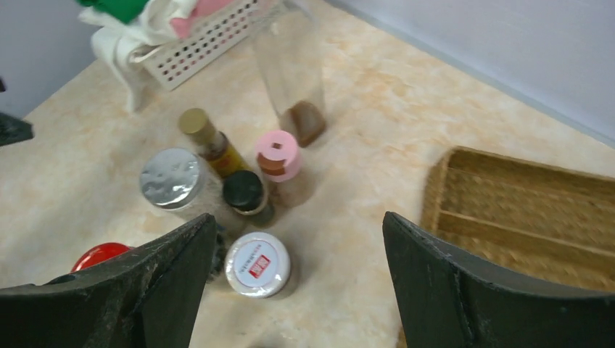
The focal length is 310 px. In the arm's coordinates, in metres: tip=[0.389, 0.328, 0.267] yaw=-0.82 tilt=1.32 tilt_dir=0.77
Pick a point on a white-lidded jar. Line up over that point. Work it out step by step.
White-lidded jar: at (257, 264)
Going straight down, the gripper lands at: (321, 283)
Gap right in the picture ≈ -0.056 m
Gap up in the picture ≈ 0.006 m
Picture right, in the arm's axes = (cos(yaw), sin(yaw)) = (cos(-0.82), sin(-0.82)) = (0.682, -0.731)
Picture up, in the arm's axes = (-sin(yaw), cos(yaw)) = (0.731, 0.682)
Move = gap right × picture right + gap up × picture up = -0.056 × (0.682, -0.731) + 0.006 × (0.731, 0.682) = (-0.034, 0.045) m
Target = tip + move = (0.389, 0.328) + (-0.034, 0.045) = (0.355, 0.373) m
Length of the move = √((-0.034)² + 0.045²) = 0.056 m
Lined up before the move (within 0.02 m)? 0.056 ≥ 0.02, so no
